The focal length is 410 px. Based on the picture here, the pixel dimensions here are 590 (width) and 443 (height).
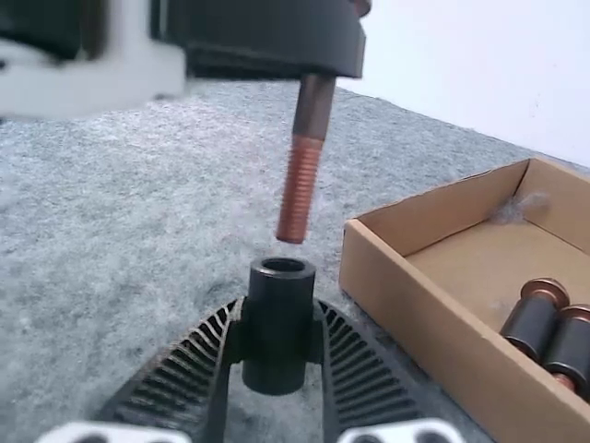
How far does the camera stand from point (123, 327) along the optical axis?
0.597 feet

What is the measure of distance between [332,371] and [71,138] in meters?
0.317

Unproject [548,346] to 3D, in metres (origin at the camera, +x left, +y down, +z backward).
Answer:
(-0.102, 0.052, -0.173)

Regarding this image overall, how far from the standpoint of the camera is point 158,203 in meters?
0.264

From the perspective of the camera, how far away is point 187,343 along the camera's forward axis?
0.336 feet

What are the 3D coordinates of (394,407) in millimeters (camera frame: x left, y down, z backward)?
(-18, 37, -83)

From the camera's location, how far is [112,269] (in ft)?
0.692

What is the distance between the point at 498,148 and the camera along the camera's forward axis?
389 millimetres

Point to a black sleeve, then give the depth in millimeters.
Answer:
[277, 318], 115 millimeters

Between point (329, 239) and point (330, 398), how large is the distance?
6.37 inches

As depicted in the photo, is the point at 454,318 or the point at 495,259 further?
the point at 495,259

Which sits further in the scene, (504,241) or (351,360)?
(504,241)

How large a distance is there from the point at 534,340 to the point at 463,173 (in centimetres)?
19.1

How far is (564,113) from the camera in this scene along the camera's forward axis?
1.196 ft

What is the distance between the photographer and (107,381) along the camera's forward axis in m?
0.160

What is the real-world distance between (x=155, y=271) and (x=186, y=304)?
2.9 centimetres

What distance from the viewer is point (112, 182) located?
0.919 ft
